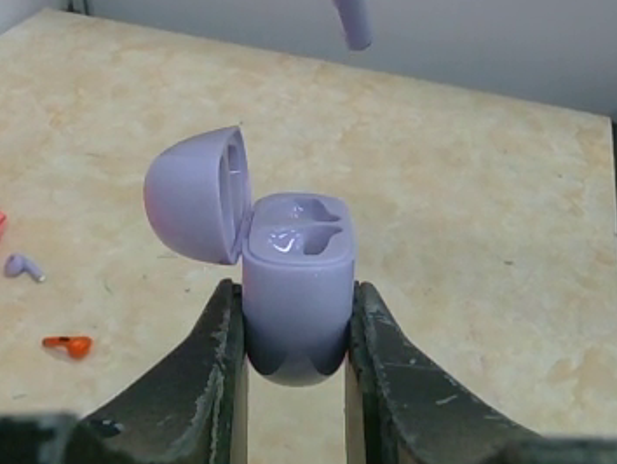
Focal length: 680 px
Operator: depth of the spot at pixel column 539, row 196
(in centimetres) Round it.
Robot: It's roughly 61 cm from the lens.
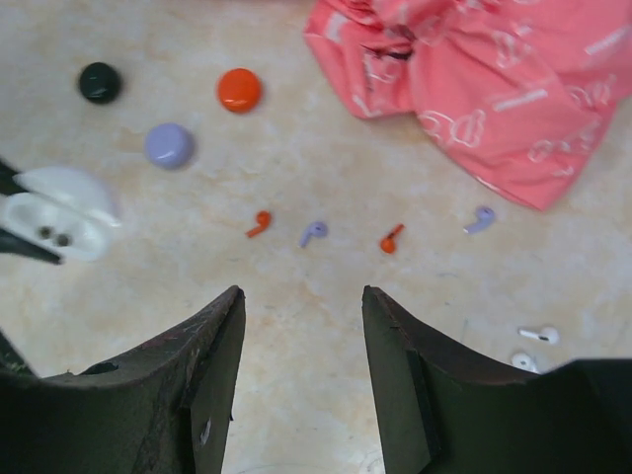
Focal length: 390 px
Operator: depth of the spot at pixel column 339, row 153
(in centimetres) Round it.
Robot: It's roughly 41 cm from the lens.
